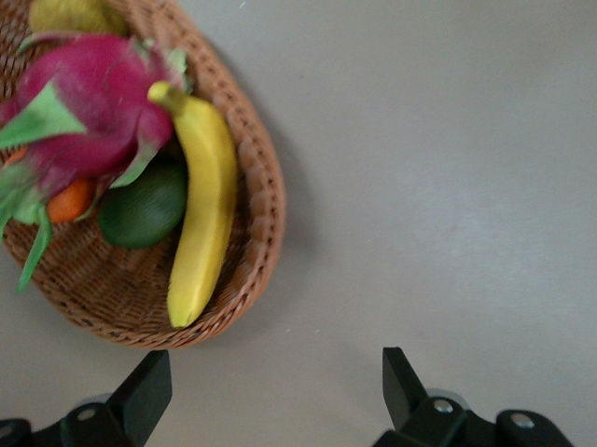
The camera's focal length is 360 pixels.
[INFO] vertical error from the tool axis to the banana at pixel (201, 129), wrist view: 118 millimetres up
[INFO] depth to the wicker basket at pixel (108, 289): 336 millimetres
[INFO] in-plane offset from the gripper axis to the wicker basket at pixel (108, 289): 167 millimetres to the left; 20 millimetres down
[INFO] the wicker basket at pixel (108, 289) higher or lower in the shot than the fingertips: higher
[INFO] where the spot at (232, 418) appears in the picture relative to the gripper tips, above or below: below
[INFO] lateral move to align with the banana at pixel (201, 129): 63 millimetres to the left
